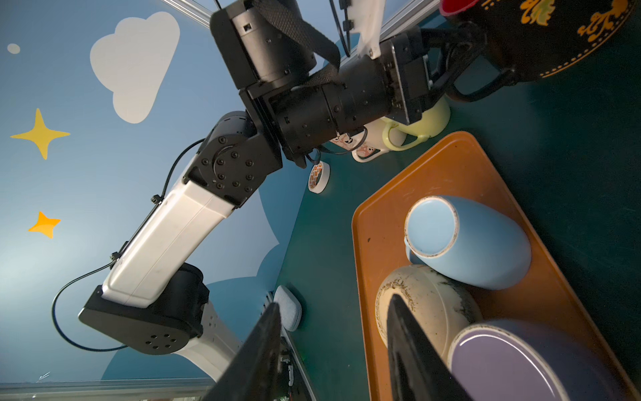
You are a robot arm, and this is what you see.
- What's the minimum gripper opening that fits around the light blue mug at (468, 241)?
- 7 cm
